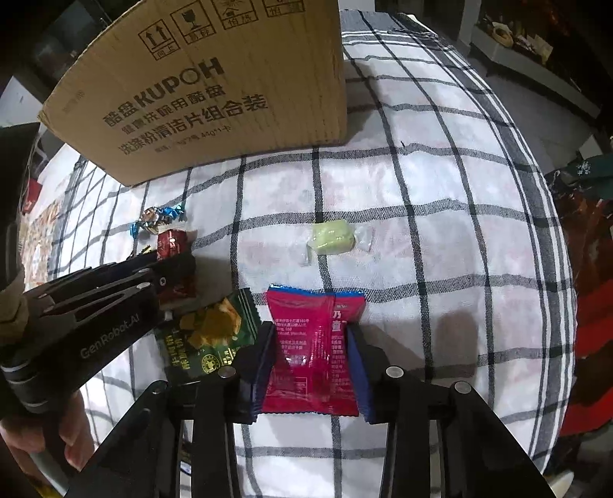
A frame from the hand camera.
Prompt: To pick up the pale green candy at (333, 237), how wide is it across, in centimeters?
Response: Probably around 2.7 cm.

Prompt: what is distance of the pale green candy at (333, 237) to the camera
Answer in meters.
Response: Around 0.142 m.

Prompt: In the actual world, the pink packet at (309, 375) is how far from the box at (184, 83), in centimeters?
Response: Estimated: 17.8 cm.

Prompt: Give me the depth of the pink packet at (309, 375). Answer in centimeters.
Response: Depth: 11.3 cm.

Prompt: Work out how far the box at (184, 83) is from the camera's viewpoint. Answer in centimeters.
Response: 9.1 cm or so.

